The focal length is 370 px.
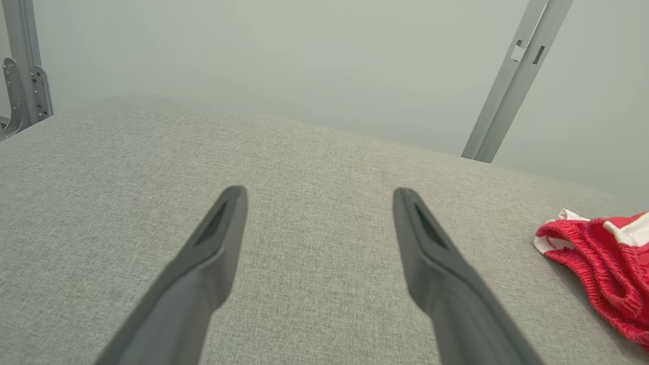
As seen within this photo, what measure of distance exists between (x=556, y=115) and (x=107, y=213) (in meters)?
0.823

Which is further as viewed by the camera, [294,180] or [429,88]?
[429,88]

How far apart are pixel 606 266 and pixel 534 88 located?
55.9 cm

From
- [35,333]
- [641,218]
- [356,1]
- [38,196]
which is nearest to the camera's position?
[35,333]

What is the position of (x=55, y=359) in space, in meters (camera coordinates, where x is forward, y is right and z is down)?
(0.174, -0.136, 0.090)

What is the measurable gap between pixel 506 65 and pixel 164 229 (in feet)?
2.319

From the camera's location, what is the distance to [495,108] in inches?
30.09

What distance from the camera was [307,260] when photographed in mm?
261

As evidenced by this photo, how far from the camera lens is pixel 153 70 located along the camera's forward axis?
2.526 ft

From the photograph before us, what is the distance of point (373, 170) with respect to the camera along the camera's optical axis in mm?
393

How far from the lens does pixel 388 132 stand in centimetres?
80.0

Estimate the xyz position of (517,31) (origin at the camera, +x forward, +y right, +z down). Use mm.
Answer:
(687, 358, -281)

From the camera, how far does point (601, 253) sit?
0.285m

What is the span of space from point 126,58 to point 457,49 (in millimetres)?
685

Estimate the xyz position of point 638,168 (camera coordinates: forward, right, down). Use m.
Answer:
(0.802, 0.677, -0.030)

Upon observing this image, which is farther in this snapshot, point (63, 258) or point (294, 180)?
point (294, 180)

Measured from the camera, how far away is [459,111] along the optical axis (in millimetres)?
769

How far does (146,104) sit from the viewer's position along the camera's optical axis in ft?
1.488

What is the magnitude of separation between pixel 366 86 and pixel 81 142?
548 millimetres

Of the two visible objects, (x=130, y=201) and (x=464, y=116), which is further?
(x=464, y=116)

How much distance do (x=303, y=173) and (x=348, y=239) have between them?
97mm

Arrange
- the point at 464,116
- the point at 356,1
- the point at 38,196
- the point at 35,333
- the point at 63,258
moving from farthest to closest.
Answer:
the point at 464,116
the point at 356,1
the point at 38,196
the point at 63,258
the point at 35,333

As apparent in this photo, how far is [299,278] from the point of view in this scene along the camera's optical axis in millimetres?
247
